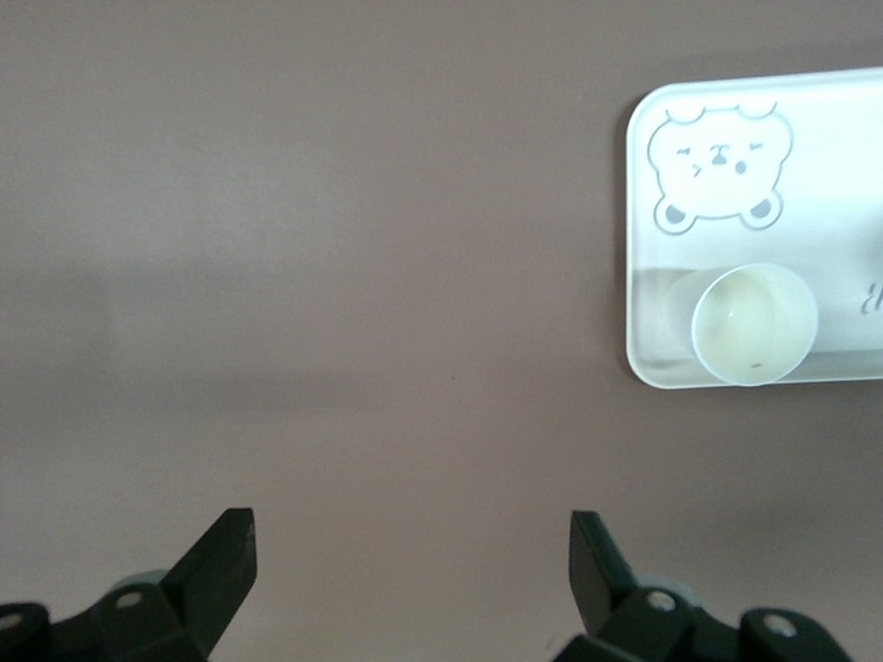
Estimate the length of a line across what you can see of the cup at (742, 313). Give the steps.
Actual span ≈ 8.2 cm
Edge pixels: (736, 267), (752, 384)
Span in the image = sqrt((752 - 736)^2 + (384 - 267)^2) = 118 px
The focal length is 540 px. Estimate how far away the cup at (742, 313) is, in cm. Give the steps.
Depth = focal length * actual span / span in the image = 540 * 8.2 / 118 = 37.5 cm
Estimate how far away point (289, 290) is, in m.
0.425
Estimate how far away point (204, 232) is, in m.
0.420
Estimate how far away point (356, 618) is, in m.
0.478
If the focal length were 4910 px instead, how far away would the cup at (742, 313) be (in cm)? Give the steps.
Depth = focal length * actual span / span in the image = 4910 * 8.2 / 118 = 341.2 cm
